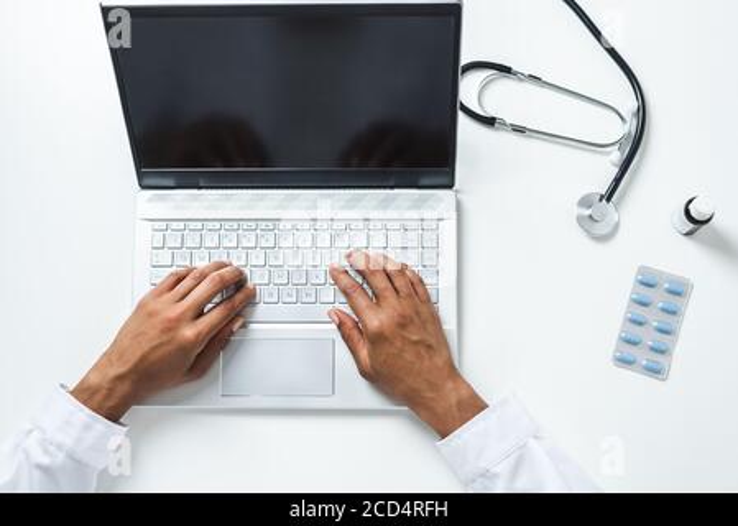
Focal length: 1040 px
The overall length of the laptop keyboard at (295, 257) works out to 30.7 cm.
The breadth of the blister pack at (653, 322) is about 6.1 cm.
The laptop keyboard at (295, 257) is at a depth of 112.6 cm.
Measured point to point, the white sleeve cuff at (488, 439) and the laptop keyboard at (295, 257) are 28.3 cm apart.
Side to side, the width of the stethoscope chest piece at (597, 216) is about 4.4 cm.
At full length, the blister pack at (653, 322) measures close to 11.0 cm.
